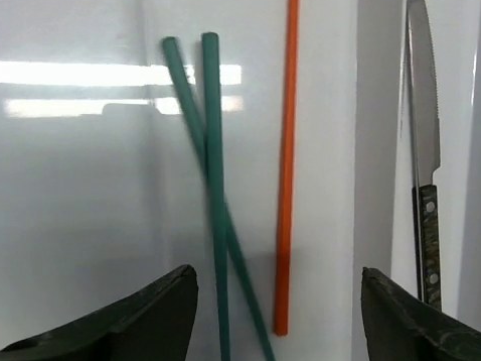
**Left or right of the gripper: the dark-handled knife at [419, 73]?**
right

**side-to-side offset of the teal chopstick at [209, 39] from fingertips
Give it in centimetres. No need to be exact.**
left 3

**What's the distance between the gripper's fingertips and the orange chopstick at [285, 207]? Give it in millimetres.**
54

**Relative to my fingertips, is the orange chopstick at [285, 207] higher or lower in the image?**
higher

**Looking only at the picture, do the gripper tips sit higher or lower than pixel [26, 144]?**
lower

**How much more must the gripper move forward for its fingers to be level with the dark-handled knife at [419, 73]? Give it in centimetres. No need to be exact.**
12

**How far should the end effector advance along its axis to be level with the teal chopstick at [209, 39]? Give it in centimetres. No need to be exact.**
8

